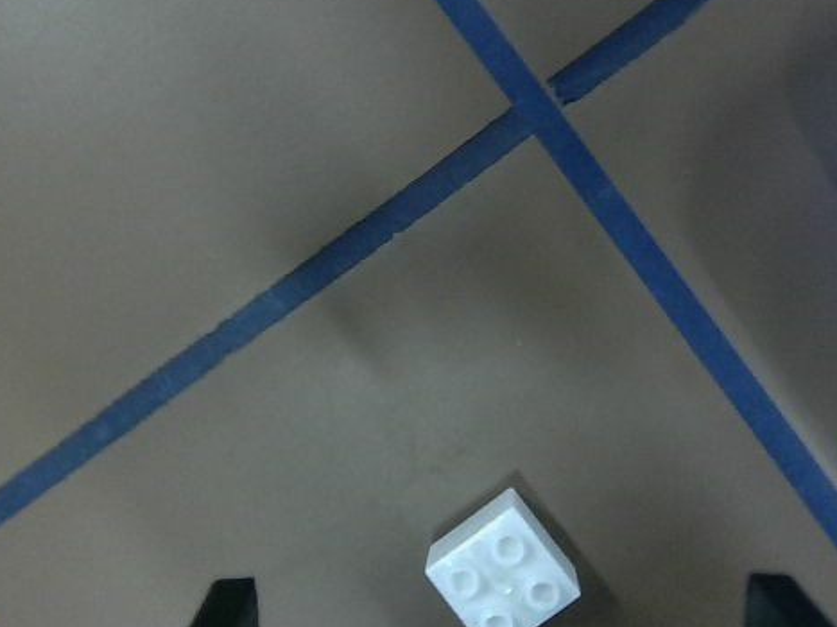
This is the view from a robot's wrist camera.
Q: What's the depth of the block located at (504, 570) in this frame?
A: 230 mm
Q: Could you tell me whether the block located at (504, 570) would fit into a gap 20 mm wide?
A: no
